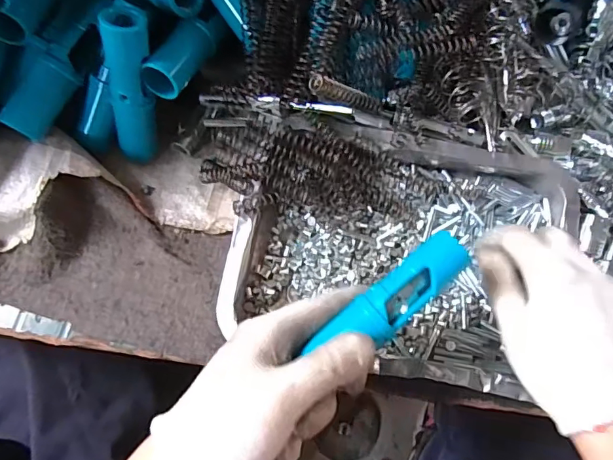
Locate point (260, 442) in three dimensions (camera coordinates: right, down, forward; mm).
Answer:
(-21, 99, 226)

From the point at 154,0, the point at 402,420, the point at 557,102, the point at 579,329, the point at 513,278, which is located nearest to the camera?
the point at 579,329

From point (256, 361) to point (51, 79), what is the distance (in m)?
0.265

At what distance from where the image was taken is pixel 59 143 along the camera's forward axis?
0.376 meters

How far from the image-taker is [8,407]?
446 mm

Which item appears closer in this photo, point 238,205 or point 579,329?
point 579,329

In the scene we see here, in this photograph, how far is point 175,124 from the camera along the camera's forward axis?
395 millimetres

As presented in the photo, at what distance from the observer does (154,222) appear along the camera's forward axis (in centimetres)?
38.8

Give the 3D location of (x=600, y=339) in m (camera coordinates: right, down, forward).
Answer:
(0.168, 0.062, 0.257)

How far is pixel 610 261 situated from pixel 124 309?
37.5 centimetres

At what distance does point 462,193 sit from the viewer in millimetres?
371

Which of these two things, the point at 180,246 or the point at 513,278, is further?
the point at 180,246

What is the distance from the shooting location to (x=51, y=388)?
43.2 centimetres

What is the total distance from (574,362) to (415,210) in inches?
6.17

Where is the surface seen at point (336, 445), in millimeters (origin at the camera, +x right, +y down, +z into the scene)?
(55, 383, 844)

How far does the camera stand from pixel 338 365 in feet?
0.803

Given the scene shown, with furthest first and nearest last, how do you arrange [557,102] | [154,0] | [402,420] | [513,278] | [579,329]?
[402,420], [557,102], [154,0], [513,278], [579,329]

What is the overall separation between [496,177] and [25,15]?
1.184 feet

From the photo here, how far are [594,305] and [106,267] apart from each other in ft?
1.125

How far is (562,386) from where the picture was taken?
266 mm

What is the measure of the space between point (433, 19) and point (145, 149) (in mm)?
249

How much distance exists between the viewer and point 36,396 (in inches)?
16.75

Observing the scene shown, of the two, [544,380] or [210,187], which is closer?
[544,380]
